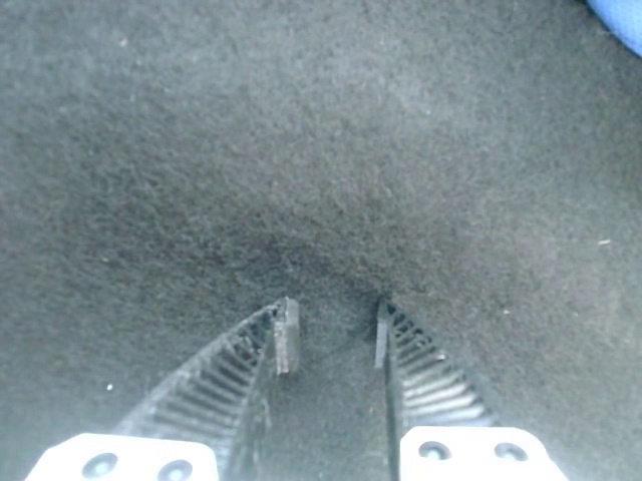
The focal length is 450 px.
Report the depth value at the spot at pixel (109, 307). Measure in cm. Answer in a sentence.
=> The distance between the lens and the spot at pixel (109, 307) is 12.7 cm.
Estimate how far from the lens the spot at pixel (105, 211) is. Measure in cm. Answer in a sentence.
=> The distance from the camera to the spot at pixel (105, 211) is 12.6 cm.
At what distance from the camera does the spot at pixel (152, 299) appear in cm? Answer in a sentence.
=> The camera's distance to the spot at pixel (152, 299) comes out to 12.7 cm.
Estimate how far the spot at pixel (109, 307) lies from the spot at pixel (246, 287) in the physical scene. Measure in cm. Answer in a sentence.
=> The direct distance between the spot at pixel (246, 287) and the spot at pixel (109, 307) works out to 3.8 cm.
